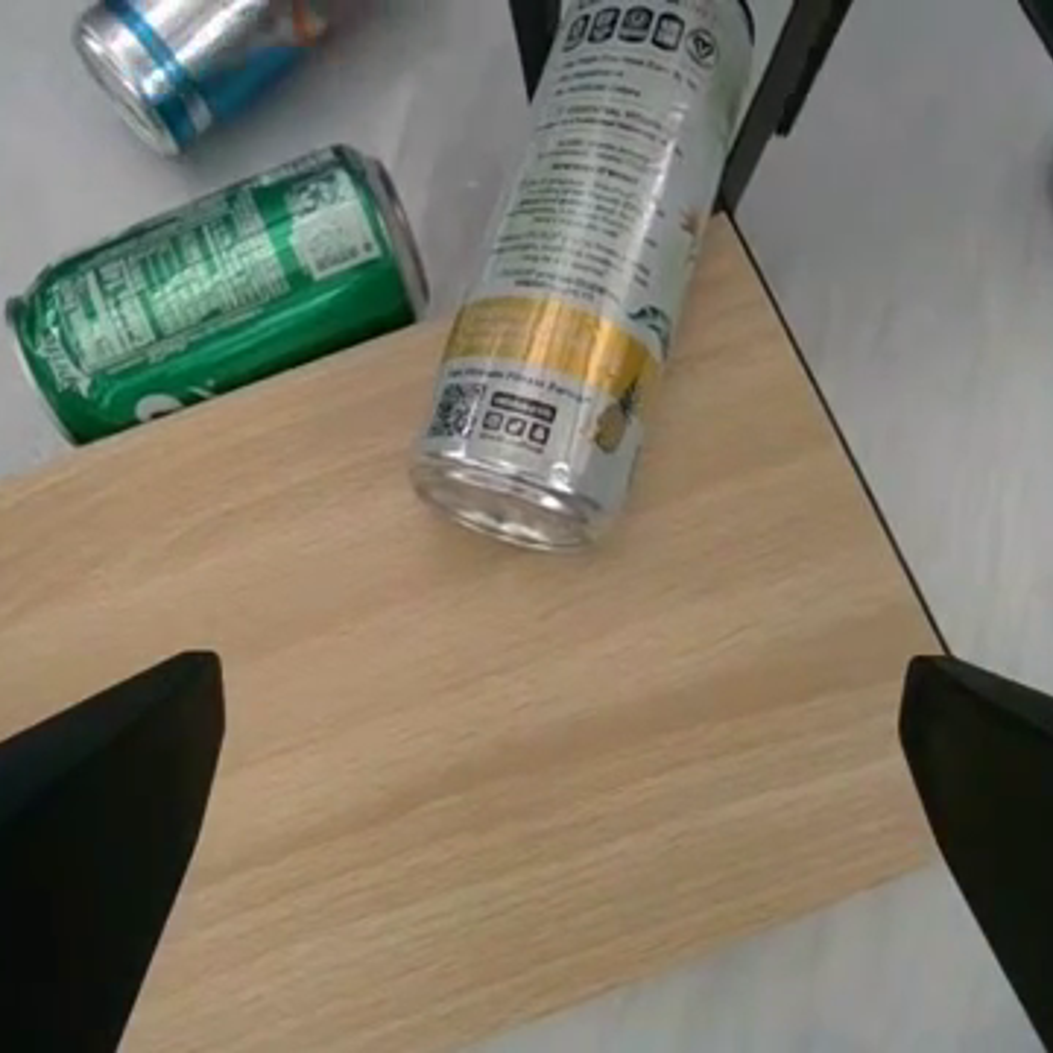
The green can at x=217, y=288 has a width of 5.8 centimeters.
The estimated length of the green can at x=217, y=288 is 12.3 centimeters.
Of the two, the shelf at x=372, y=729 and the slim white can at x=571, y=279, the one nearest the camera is the slim white can.
